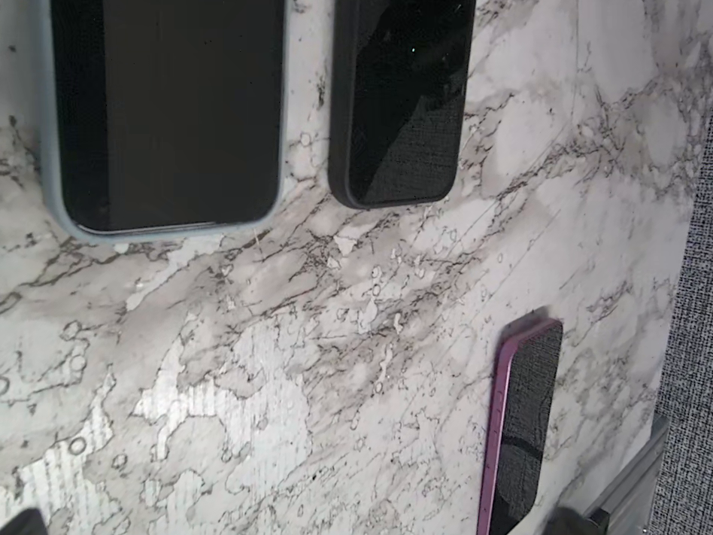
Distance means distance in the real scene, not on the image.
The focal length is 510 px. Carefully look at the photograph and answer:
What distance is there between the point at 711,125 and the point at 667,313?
8.33 inches

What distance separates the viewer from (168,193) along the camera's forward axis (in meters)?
0.139

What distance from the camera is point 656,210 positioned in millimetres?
503

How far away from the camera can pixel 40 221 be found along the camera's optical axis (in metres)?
0.125

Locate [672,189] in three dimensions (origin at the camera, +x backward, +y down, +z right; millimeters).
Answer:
(-527, -71, 296)

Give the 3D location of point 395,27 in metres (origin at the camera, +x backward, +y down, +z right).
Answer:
(-0.195, -0.086, 0.014)

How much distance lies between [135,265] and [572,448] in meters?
0.434

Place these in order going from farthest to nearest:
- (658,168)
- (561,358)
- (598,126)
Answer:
(658,168) → (561,358) → (598,126)

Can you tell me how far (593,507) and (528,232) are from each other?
35.5cm

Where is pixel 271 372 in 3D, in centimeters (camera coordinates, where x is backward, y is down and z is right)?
(-19.7, 3.8, -3.4)

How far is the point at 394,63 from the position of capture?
19.8 centimetres

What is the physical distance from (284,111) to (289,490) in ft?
0.485

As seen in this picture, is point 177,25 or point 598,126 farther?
point 598,126

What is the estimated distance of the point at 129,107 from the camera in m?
0.126

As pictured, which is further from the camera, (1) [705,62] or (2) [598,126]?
(1) [705,62]

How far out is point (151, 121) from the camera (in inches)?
5.17

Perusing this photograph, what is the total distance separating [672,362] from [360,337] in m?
0.610

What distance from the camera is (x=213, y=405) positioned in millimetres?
179

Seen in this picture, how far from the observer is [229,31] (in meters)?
0.143

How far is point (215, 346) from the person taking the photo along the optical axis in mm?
175

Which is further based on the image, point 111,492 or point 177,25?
point 111,492

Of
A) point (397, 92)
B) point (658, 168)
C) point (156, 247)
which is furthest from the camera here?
point (658, 168)

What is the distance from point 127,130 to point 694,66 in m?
0.537
